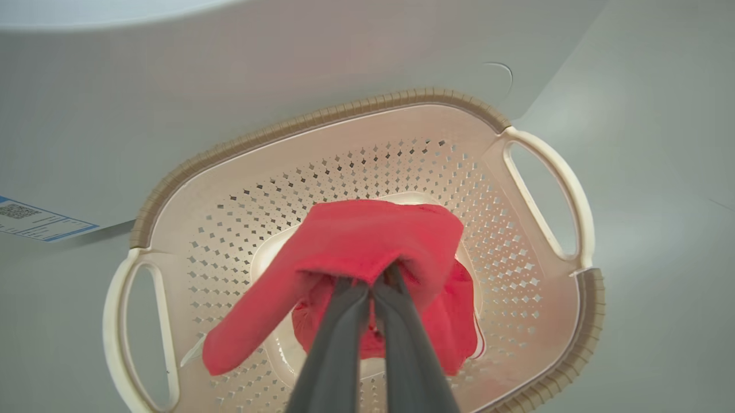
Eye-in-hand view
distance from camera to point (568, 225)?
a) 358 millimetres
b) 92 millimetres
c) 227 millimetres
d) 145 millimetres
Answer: a
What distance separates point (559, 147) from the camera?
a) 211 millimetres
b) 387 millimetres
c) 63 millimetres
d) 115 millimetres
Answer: b
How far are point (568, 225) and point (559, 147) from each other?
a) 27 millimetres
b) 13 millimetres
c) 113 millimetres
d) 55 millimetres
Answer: c
